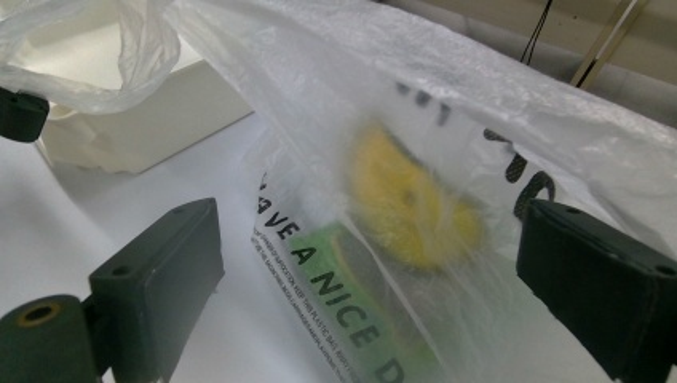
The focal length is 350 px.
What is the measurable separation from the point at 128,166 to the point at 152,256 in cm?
25.2

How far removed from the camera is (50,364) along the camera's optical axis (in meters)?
0.049

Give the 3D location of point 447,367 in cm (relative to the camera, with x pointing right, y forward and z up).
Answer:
(5.9, 18.7, -9.6)

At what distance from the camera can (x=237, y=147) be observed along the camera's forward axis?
12.15 inches

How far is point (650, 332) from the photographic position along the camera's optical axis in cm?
6.1

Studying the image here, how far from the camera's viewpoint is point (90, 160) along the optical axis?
26.8 cm

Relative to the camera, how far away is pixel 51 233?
24.9 cm

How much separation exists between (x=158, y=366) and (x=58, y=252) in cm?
23.8

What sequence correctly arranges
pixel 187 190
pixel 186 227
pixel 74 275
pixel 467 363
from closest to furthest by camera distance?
pixel 186 227, pixel 467 363, pixel 74 275, pixel 187 190

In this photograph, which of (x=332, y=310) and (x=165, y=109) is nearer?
(x=332, y=310)

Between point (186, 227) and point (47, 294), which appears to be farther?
point (47, 294)

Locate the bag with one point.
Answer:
(559, 136)

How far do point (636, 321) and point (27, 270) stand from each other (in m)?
0.313

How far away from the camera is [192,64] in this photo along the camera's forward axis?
26.1 centimetres

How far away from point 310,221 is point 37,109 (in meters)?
0.155

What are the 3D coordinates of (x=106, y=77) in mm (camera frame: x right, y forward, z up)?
(-245, 365, 121)

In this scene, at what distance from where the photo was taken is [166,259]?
0.219 feet

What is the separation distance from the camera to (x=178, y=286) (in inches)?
2.79
